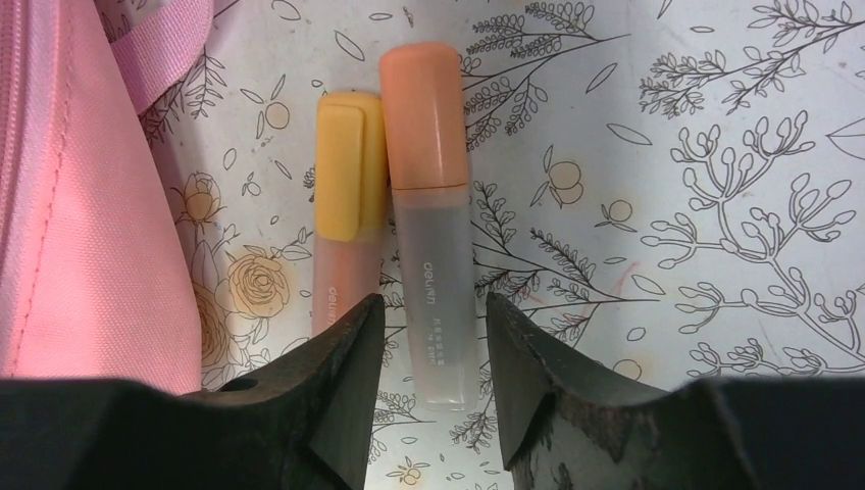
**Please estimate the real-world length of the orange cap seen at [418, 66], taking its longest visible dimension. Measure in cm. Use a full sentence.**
Physically, the orange cap seen at [418, 66] is about 4.1 cm in length.

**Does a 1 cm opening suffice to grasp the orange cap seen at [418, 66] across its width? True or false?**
False

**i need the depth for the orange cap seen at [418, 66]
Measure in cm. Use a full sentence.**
The camera is separated from the orange cap seen at [418, 66] by 12.4 cm.

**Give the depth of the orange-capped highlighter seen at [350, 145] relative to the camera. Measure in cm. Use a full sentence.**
The orange-capped highlighter seen at [350, 145] lies at roughly 13.1 cm from the camera.

